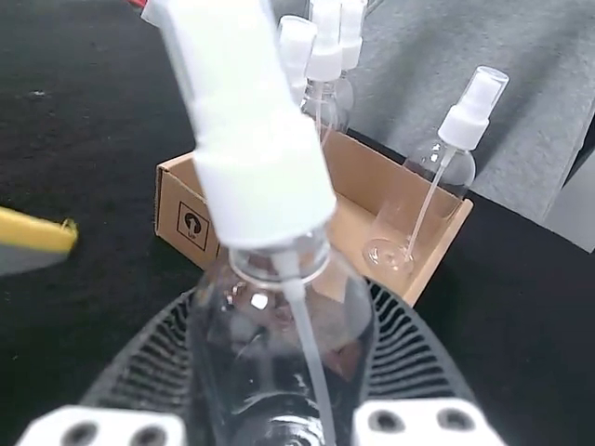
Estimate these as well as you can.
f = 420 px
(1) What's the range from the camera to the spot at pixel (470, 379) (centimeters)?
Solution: Approx. 24.0 cm.
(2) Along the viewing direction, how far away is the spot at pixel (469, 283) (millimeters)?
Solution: Approx. 302 mm.
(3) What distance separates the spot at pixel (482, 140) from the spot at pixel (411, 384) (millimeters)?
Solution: Approx. 432 mm.
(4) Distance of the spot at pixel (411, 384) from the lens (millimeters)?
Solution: Approx. 92 mm.
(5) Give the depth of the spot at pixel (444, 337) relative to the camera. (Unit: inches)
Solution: Approx. 10.2 in.
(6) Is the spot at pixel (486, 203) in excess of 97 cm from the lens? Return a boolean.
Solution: False
